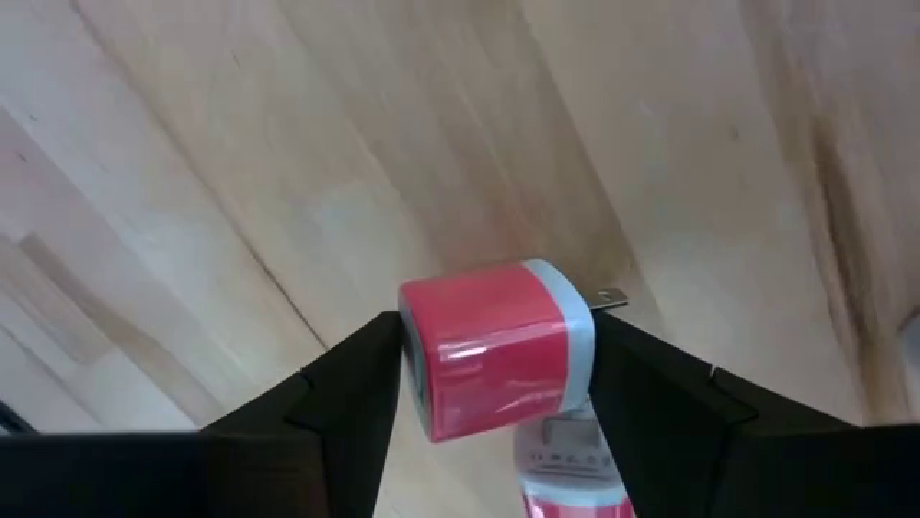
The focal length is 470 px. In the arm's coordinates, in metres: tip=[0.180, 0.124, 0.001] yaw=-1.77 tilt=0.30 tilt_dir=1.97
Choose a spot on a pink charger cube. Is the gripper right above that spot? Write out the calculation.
Pink charger cube: at (495, 347)
Where the gripper would land: (502, 335)
Error right in the picture ≈ 0.002 m
Error up in the picture ≈ 0.014 m (measured parallel to the ground, though from here the point appears below the landing spot)
Picture right, in the arm's axes = (cos(yaw), sin(yaw)) = (cos(-1.77), sin(-1.77)) = (-0.198, -0.980)
Picture up, in the arm's axes = (-sin(yaw), cos(yaw)) = (0.980, -0.198)
Move = error right * picture right + error up * picture up = 0.002 * (-0.198, -0.980) + 0.014 * (0.980, -0.198) = (0.013, -0.005) m
Goal = tip + move = (0.180, 0.124) + (0.013, -0.005) = (0.193, 0.119) m
Distance to move = sqrt(0.013^2 + (-0.005)^2) = 0.014 m
Lined up (within 0.02 m)? 0.014 < 0.02, so yes
